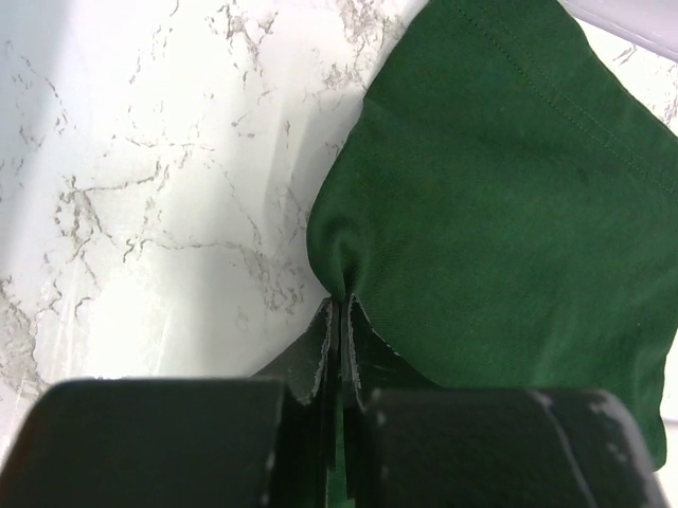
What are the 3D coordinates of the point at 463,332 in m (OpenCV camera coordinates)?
(0.049, 0.032, 0.172)

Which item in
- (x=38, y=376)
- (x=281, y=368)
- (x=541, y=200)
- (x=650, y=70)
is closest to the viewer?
(x=281, y=368)

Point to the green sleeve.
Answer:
(499, 213)

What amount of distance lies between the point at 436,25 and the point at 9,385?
18.8 cm

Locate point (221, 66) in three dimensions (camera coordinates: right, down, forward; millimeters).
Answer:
(-40, -62, 134)

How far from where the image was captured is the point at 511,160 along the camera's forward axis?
16.7cm

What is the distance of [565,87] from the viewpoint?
17.5 cm

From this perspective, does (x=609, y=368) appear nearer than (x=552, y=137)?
No

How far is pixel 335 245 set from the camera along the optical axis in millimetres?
149

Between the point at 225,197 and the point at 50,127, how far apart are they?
5.3 centimetres

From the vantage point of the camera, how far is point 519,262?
0.576 feet

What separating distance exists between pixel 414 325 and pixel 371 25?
114mm

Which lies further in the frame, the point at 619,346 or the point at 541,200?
the point at 619,346

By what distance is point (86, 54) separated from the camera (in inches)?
4.81

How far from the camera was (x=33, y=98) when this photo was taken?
0.391 ft

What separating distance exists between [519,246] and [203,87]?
13.5cm

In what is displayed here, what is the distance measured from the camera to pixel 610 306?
0.194 meters

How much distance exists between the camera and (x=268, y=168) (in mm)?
142
